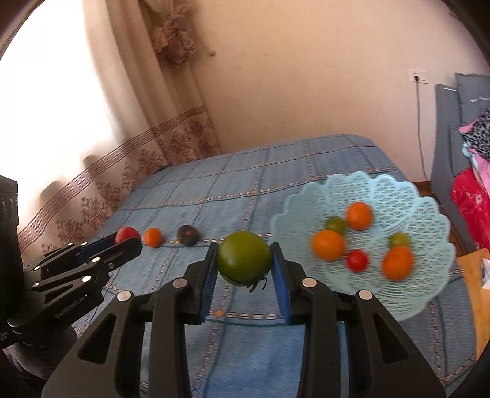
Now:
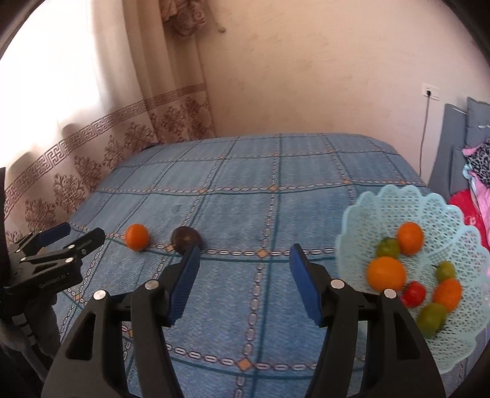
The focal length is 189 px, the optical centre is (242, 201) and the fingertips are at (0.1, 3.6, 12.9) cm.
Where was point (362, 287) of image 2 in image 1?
[307, 257]
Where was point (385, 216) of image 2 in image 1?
[335, 200]
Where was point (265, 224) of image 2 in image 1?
[244, 218]
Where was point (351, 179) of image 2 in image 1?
[318, 176]
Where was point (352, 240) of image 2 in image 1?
[296, 221]
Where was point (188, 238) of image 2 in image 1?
[188, 233]
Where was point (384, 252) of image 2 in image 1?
[328, 228]
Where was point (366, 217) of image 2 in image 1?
[313, 203]
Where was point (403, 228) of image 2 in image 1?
[351, 208]
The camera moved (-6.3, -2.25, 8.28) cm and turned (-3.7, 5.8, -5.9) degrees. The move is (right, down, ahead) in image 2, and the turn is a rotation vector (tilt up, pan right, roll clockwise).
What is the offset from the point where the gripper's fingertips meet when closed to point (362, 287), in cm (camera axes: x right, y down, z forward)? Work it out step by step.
Match in image 1: (307, 257)
Lens distortion: too large to triangulate
Depth by eye ≈ 13.0 cm
Right of the camera ≈ 10.6 cm
Down from the camera ≈ 7.6 cm
Offset = (right, down, depth) - fingertips = (10.6, 7.6, 13.0) - (0.1, 3.6, 12.9) = (10.5, 4.0, 0.1) cm
If I closed now, would that point be between the fingertips? no
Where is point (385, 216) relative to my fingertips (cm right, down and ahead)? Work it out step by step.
Match in image 1: (335, 200)
Lens distortion: too large to triangulate
Depth by eye ≈ 17.6 cm
Right of the camera ≈ 17.0 cm
Down from the camera ≈ 1.8 cm
Offset = (right, down, depth) - fingertips = (17.0, 1.8, 17.6) - (0.1, 3.6, 12.9) = (16.9, -1.8, 4.7) cm
If I closed now, would that point be between the fingertips? no
